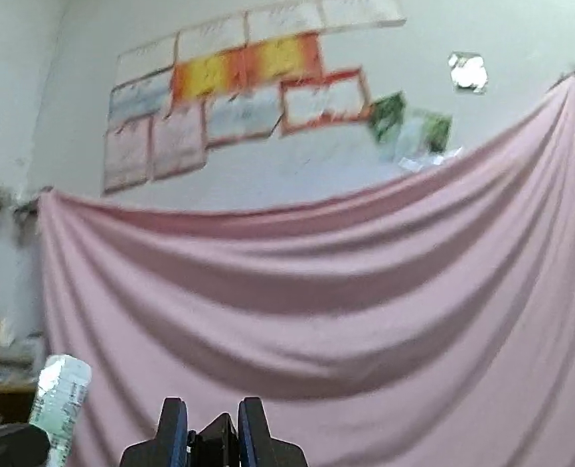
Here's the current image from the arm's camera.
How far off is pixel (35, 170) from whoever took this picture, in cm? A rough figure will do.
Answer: The depth is 145cm.
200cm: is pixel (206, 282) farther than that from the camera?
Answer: no
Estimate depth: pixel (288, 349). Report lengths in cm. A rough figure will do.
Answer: Estimated at 97cm.
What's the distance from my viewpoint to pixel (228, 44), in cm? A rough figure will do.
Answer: Somewhere near 139cm.
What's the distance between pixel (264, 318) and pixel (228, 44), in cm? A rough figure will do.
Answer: The distance is about 100cm.
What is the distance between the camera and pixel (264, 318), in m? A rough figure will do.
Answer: About 1.02m.
